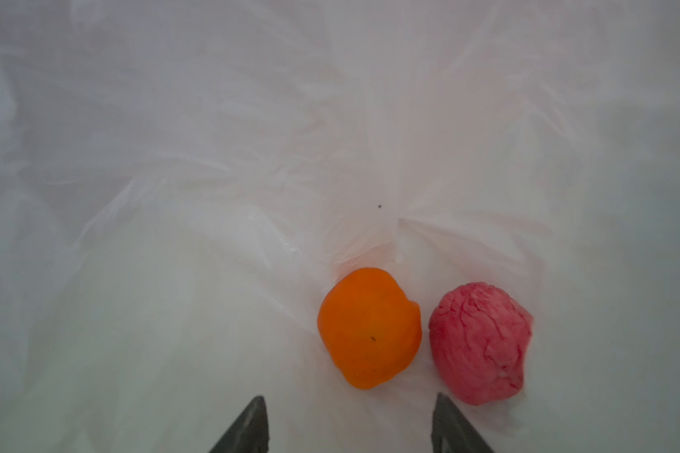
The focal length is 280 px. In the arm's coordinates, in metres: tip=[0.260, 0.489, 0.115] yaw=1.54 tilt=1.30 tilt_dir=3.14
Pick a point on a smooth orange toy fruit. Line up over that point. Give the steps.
Smooth orange toy fruit: pixel (369, 320)
Going straight down, the gripper lands: below the image
Error right in the image: about 0.011 m
Error up in the image: about 0.069 m
Image right, in the arm's axes = (cos(yaw), sin(yaw)) = (cos(1.54), sin(1.54)) = (0.031, 1.000)
Image up, in the arm's axes = (-sin(yaw), cos(yaw)) = (-1.000, 0.031)
Move = error right * image right + error up * image up = 0.011 * (0.031, 1.000) + 0.069 * (-1.000, 0.031) = (-0.069, 0.013) m
Goal = tip + move = (0.260, 0.489) + (-0.069, 0.013) = (0.191, 0.502) m
Distance to move = sqrt((-0.069)^2 + 0.013^2) = 0.070 m
Lined up before moving (within 0.02 m)? 0.070 >= 0.02, so no
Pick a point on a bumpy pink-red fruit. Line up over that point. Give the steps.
Bumpy pink-red fruit: pixel (480, 325)
Going straight down, the gripper lands: below the image
Error right in the image: about 0.080 m
Error up in the image: about 0.064 m
Image right, in the arm's axes = (cos(yaw), sin(yaw)) = (cos(1.54), sin(1.54)) = (0.031, 1.000)
Image up, in the arm's axes = (-sin(yaw), cos(yaw)) = (-1.000, 0.031)
Move = error right * image right + error up * image up = 0.080 * (0.031, 1.000) + 0.064 * (-1.000, 0.031) = (-0.062, 0.082) m
Goal = tip + move = (0.260, 0.489) + (-0.062, 0.082) = (0.198, 0.571) m
Distance to move = sqrt((-0.062)^2 + 0.082^2) = 0.103 m
Lined up before moving (within 0.02 m)? 0.103 >= 0.02, so no
